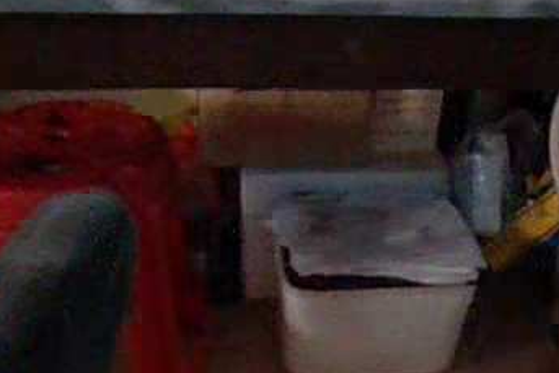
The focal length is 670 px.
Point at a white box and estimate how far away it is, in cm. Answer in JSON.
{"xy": [354, 333], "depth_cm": 106.3}
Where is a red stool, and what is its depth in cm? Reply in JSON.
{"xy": [13, 160], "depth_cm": 82.7}
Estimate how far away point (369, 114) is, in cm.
115.3
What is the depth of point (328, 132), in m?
1.154
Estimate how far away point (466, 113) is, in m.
1.215
